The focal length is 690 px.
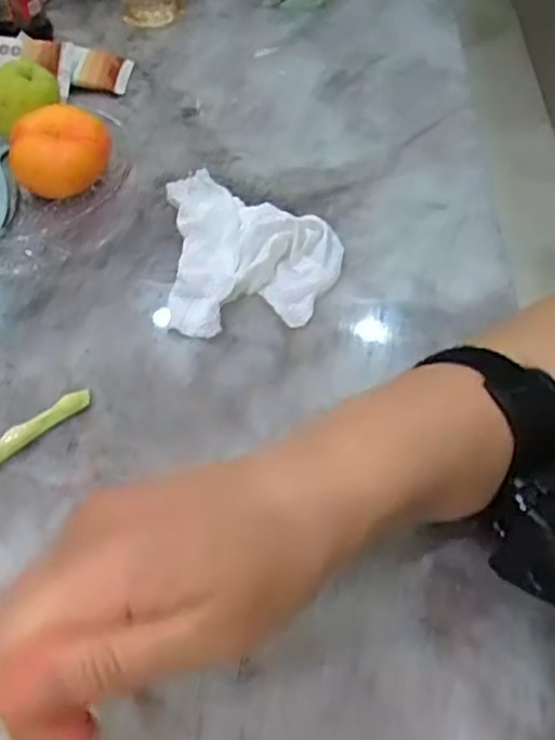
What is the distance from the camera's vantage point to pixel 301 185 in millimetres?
531

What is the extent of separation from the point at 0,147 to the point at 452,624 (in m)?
0.468

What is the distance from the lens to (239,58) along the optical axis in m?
0.652

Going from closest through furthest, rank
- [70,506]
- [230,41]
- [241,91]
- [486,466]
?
[486,466] < [70,506] < [241,91] < [230,41]

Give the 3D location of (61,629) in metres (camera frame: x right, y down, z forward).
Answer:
(-0.062, 0.073, 0.200)

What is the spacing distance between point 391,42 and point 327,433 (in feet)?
1.737

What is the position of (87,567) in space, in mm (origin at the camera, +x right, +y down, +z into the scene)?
(-56, 58, 207)

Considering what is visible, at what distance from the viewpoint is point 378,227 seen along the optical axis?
505mm

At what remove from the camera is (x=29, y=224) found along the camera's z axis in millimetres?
489

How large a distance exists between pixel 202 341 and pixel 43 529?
148 millimetres

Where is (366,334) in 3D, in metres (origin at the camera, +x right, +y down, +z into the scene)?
(0.054, -0.023, 0.437)

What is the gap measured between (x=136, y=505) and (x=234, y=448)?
0.165 meters

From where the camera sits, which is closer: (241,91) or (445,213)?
(445,213)

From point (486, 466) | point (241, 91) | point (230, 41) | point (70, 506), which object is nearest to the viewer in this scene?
point (486, 466)

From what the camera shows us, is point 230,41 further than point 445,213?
Yes

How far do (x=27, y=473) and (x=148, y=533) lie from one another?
0.618 ft

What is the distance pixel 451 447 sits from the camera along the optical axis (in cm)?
29.1

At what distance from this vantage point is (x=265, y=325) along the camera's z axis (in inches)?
17.45

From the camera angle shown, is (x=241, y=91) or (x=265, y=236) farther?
(x=241, y=91)

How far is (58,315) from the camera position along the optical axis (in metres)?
0.449

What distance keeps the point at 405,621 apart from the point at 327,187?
0.320m

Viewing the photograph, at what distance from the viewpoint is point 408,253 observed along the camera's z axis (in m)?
0.487

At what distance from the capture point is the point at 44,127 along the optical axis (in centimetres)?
49.3
